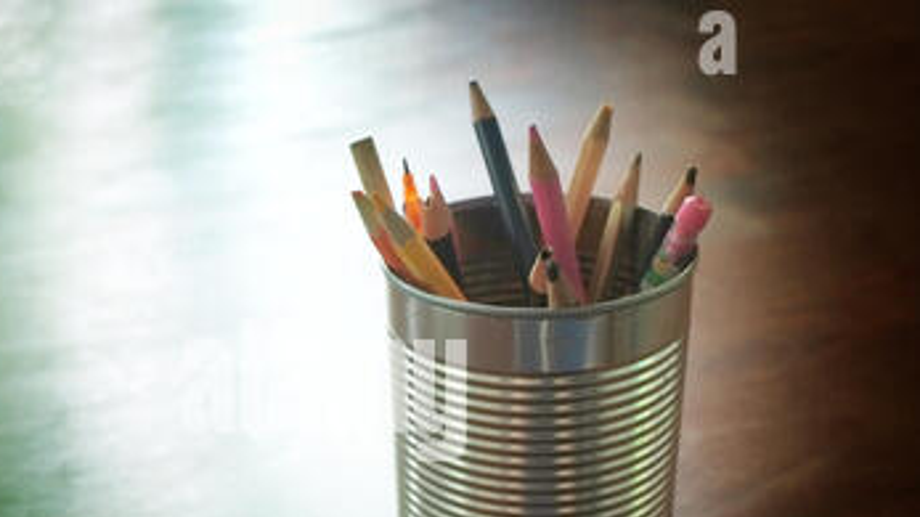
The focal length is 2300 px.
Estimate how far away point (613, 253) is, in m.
0.573
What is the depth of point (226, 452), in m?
0.691
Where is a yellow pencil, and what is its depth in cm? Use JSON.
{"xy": [616, 229], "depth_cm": 56.7}
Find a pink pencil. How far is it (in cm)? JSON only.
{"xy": [555, 216], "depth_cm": 55.8}
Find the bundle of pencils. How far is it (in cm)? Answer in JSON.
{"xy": [536, 234], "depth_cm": 58.4}
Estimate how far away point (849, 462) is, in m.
0.654
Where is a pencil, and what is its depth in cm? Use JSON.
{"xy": [505, 186], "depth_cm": 56.6}
